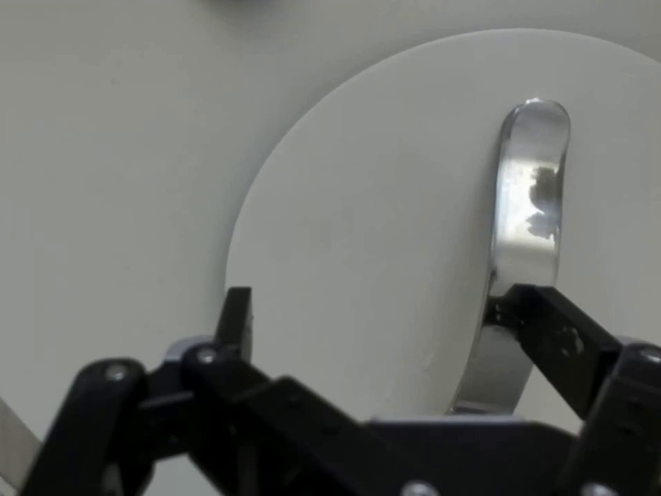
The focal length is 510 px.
Question: Please compute the straight-line distance between the white lid at (425, 220) and pixel (469, 140).
Answer: about 3.3 centimeters

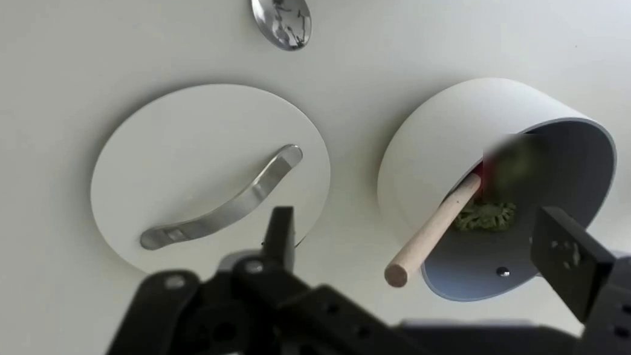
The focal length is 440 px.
Question: Please compute the straight-line distance between the metal spoon at (282, 13) and the white pot at (440, 127).
Answer: about 16.0 centimeters

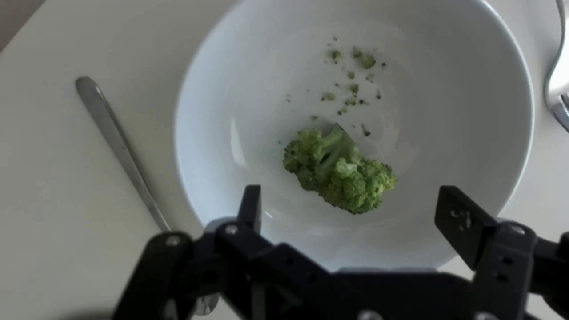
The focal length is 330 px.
Question: Please compute the straight-line distance between the spoon at (118, 143) and the broccoli at (356, 182).
Answer: about 15.9 centimeters

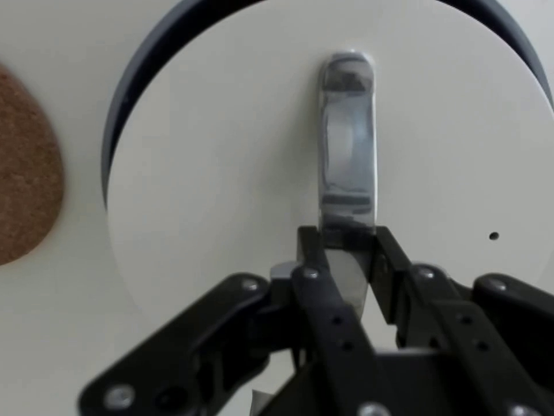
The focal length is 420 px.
Question: Please compute the straight-line distance between pixel (308, 47) and the white lid at (209, 173).
Answer: about 6.7 centimeters

